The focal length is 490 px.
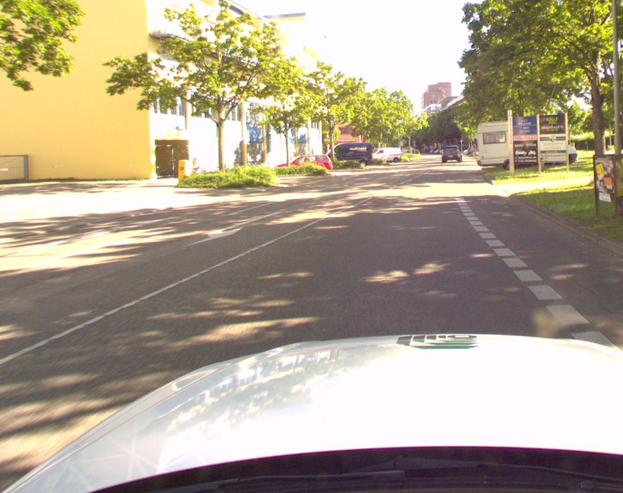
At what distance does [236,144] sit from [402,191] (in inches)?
1074

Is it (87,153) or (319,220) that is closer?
(319,220)

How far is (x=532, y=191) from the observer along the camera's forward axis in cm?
1391

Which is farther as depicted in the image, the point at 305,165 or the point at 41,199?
the point at 305,165

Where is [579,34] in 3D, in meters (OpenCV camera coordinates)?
(7.80, -6.00, 12.26)

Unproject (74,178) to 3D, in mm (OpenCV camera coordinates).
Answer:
(-14226, -4520, 34929)

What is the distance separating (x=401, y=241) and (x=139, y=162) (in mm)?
28036

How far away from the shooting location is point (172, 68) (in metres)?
28.7

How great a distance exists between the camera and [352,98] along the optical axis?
43.7m

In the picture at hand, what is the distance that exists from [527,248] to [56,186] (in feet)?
93.1

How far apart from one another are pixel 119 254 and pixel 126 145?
25.9 meters

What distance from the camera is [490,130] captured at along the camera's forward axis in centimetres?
2631

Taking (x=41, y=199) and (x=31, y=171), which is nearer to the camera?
(x=41, y=199)

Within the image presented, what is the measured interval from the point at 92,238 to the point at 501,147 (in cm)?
2160

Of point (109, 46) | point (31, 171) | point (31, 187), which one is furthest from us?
point (31, 171)

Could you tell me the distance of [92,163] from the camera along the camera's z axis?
34.3 meters

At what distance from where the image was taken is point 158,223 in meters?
14.1

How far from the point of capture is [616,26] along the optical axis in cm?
899

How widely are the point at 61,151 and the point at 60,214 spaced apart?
64.6 feet

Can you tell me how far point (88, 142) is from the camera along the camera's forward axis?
34144 mm

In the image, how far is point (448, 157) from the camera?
48414mm

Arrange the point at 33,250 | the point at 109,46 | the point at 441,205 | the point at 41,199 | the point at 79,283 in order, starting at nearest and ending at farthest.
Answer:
the point at 79,283 < the point at 33,250 < the point at 441,205 < the point at 41,199 < the point at 109,46

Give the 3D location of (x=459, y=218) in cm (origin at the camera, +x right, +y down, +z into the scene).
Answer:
(326, -54, 1046)
